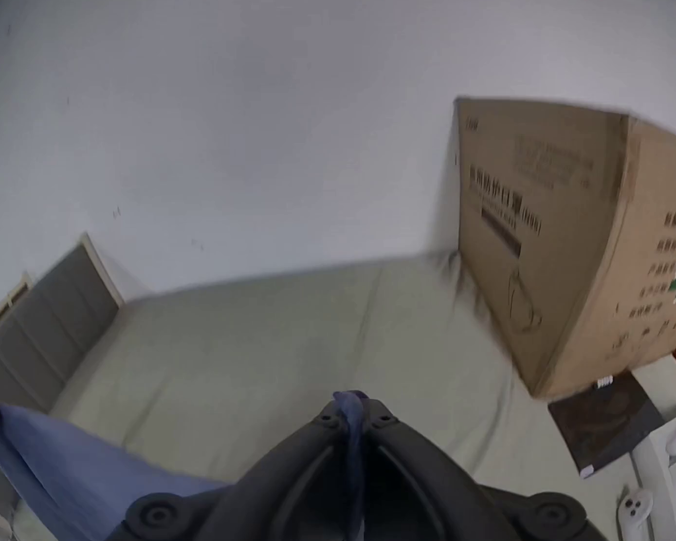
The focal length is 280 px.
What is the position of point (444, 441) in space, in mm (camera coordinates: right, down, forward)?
(181, 292, 391)

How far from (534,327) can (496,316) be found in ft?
0.587

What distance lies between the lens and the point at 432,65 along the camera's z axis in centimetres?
61.0

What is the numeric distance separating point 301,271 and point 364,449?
2.926 feet

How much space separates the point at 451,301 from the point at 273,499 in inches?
28.50

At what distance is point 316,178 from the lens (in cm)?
81.5

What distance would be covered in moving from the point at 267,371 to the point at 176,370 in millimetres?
287

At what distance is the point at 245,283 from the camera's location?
3.185ft

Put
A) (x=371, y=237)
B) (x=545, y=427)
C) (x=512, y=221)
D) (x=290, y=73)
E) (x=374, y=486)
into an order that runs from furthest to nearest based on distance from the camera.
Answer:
(x=371, y=237), (x=290, y=73), (x=512, y=221), (x=545, y=427), (x=374, y=486)

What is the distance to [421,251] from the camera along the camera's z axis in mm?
926

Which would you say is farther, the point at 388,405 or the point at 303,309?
the point at 303,309

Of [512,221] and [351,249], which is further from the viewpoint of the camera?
[351,249]

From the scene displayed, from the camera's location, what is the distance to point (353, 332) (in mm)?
666

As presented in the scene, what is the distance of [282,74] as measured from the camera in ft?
2.129

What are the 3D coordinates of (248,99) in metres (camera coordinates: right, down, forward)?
(-0.264, -0.499, 0.688)

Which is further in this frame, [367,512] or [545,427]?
[545,427]

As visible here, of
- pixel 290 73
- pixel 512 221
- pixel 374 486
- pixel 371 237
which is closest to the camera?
pixel 374 486

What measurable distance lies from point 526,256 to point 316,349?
50.1cm

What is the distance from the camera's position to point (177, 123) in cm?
71.6

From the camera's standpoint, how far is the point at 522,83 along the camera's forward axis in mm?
586

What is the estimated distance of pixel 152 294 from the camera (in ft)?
3.490

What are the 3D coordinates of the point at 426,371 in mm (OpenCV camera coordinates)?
(182, 208, 528)

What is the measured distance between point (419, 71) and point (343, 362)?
2.594 feet
